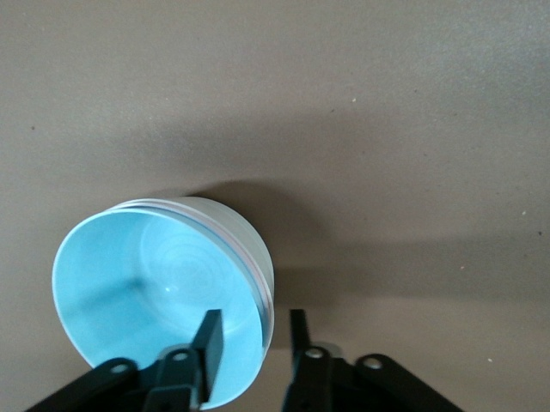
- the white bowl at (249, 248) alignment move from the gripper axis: left 0.1 inches and up 1.5 inches
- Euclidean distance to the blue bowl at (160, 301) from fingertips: 3.5 inches
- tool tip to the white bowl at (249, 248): 1.5 inches
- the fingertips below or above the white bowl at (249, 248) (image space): below
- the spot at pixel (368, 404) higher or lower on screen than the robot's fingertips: lower
